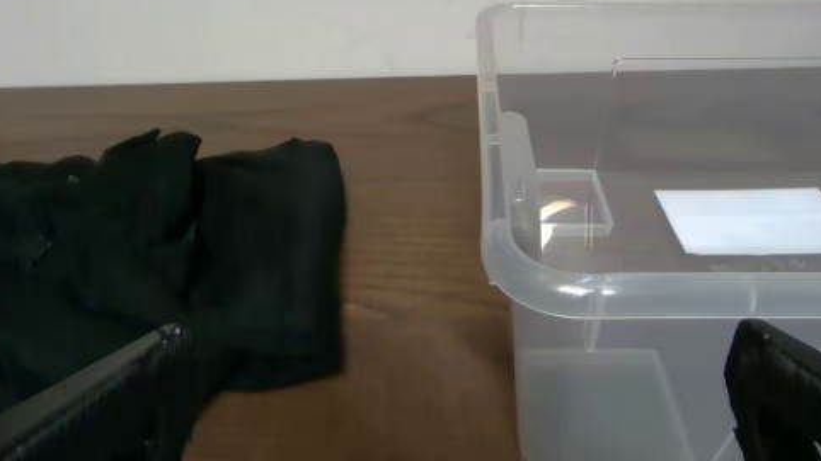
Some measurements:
Operator: Does the black garment seen at x=75, y=250 appear somewhere other than right of the photo's centre?
Robot: yes
Operator: Which way should the camera pan to push the black garment seen at x=75, y=250 out of the frame as quickly as possible: right or left?
Robot: right
